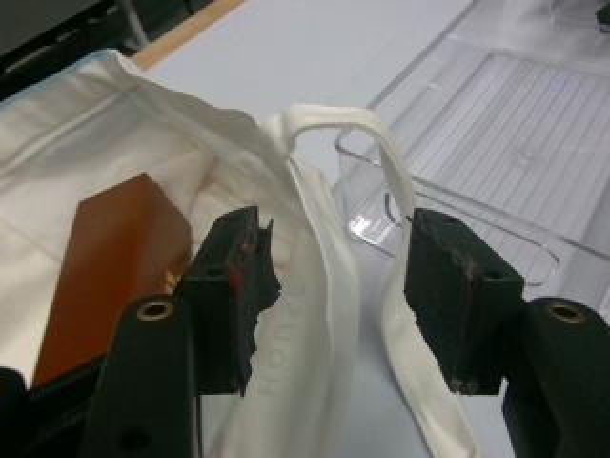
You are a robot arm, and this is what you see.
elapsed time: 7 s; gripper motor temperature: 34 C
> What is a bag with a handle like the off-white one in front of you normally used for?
It is normally used for carrying things such as shopping or personal items.
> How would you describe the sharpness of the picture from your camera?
Slightly soft and grainy
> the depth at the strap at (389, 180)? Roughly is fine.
185mm.
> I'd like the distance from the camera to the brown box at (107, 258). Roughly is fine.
206mm.
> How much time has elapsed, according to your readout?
7 seconds
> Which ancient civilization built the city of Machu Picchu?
Machu Picchu was built by the Inca civilization.
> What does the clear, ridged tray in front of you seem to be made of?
Transparent plastic
